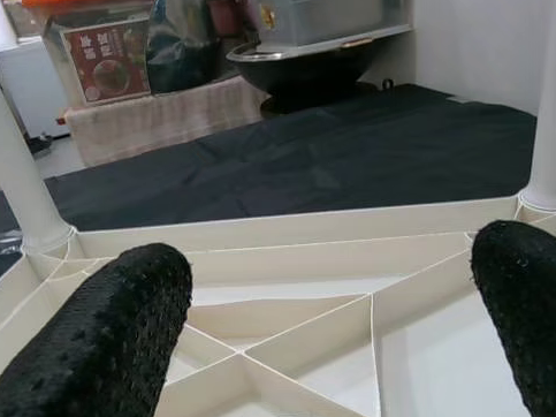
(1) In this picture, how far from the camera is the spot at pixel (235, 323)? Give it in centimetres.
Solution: 31.5 centimetres
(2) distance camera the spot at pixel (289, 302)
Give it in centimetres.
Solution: 31.1 centimetres
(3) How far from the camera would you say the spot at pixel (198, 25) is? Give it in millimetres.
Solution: 1140 millimetres
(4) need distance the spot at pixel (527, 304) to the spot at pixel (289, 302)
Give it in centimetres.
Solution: 23.9 centimetres
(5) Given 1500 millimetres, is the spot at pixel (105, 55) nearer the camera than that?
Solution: yes
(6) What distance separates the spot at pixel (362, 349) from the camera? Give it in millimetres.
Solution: 285 millimetres
